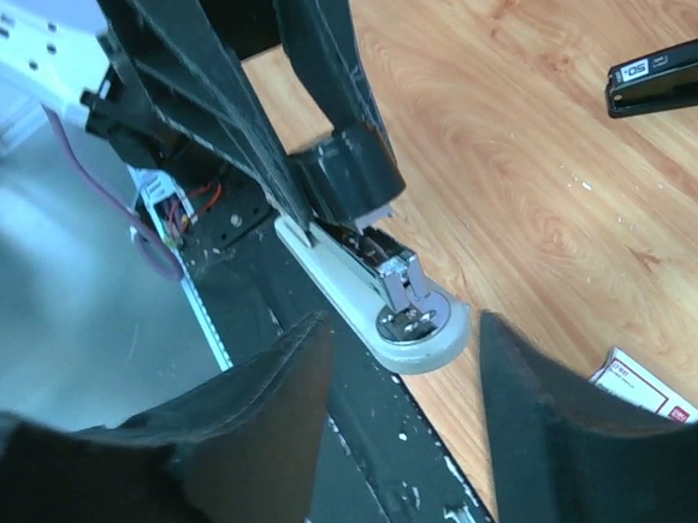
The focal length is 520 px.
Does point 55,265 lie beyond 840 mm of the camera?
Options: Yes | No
No
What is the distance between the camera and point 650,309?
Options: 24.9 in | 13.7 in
13.7 in
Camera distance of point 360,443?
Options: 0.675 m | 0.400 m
0.400 m
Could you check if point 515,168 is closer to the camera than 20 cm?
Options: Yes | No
No
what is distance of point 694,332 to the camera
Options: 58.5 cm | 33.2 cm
33.2 cm
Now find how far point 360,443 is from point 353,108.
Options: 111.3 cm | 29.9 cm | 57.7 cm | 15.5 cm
29.9 cm
